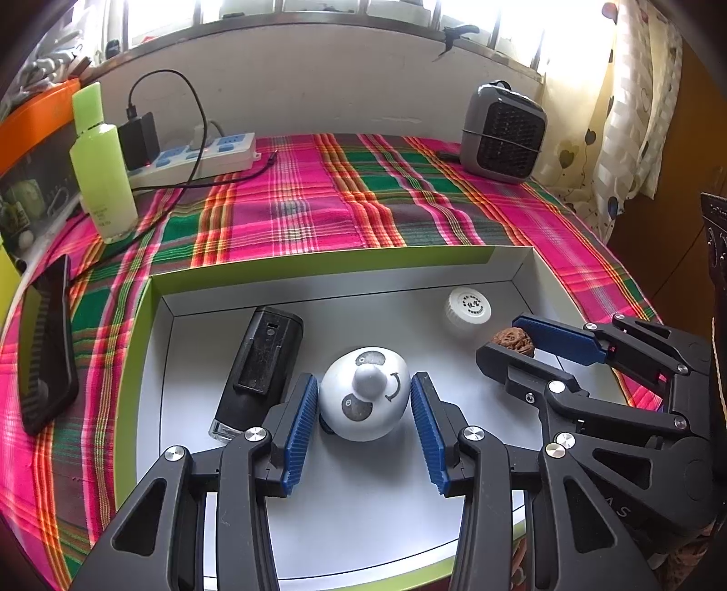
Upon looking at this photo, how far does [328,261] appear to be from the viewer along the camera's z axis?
0.140m

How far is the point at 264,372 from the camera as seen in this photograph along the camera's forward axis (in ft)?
0.351

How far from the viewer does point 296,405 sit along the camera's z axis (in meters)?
0.093

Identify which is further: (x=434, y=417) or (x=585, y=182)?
(x=585, y=182)

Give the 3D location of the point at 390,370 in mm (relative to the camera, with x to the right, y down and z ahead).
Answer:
(12, 26, 116)

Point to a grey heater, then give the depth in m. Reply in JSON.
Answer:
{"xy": [502, 132], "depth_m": 0.269}

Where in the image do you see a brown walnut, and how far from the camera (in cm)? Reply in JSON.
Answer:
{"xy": [514, 341], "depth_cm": 12.9}

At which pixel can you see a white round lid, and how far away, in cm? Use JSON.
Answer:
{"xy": [468, 309], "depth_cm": 14.5}

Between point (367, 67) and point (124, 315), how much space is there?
499 millimetres

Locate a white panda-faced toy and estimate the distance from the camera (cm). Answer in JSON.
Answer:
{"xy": [364, 400], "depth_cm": 10.6}

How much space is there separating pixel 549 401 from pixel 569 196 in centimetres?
68.5

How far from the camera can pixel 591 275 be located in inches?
8.90

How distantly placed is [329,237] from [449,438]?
163 mm

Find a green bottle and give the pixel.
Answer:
(102,168)

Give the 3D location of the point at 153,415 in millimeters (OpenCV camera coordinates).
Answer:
(-99, 50, 98)

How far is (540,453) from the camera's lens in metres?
0.064

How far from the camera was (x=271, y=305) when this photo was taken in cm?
15.3

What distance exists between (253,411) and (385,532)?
75 millimetres

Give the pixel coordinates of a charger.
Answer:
(139, 142)

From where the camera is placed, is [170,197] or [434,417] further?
[170,197]

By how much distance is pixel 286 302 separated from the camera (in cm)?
15.3

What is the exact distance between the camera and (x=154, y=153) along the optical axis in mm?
235

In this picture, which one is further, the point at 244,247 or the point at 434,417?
the point at 244,247
